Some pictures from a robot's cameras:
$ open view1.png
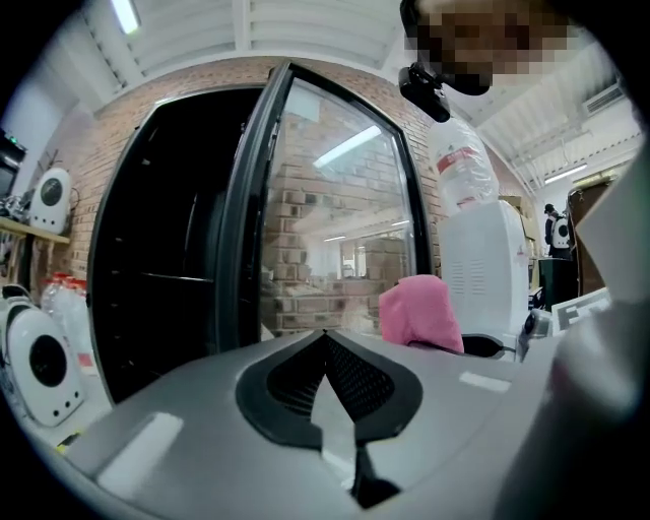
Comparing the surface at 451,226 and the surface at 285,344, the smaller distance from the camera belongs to the surface at 285,344.
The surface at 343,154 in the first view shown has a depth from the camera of twenty-six centimetres.
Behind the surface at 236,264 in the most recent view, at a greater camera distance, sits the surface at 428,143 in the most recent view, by forty-five centimetres.
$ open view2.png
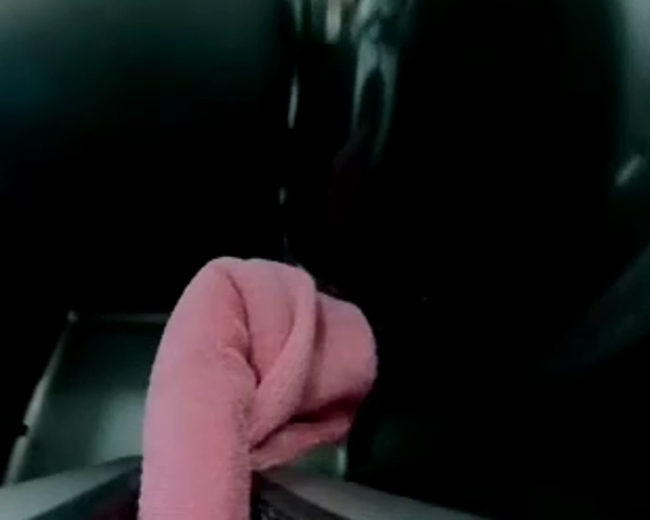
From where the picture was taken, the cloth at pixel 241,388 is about eight centimetres away.
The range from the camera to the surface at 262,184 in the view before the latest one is fifteen centimetres.
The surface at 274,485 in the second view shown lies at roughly seven centimetres from the camera.
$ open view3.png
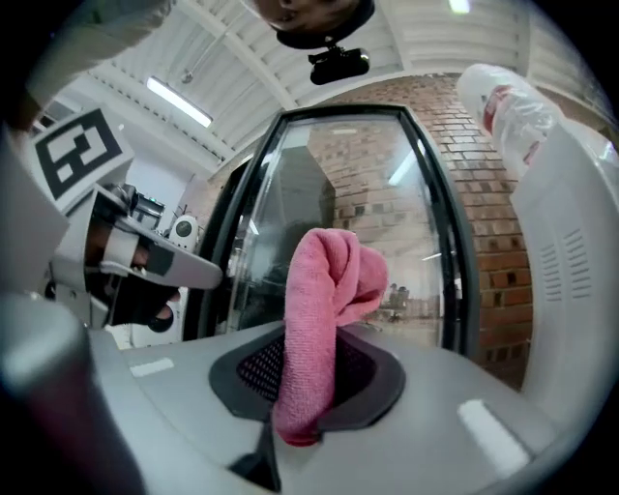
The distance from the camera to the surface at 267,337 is seven centimetres.
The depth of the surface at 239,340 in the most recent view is six centimetres.
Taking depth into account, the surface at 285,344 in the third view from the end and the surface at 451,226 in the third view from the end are sixty-six centimetres apart.
